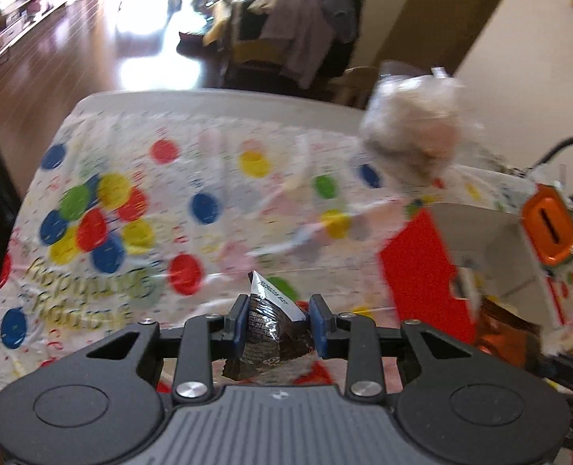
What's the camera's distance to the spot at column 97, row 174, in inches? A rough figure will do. 13 in.
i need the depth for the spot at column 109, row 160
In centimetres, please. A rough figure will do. 34 cm.
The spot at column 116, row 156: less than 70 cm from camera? Yep.
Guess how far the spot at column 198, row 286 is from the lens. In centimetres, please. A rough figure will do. 30 cm.
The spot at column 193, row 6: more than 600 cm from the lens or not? Nope.
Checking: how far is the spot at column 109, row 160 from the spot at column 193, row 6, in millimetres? 3633 mm.
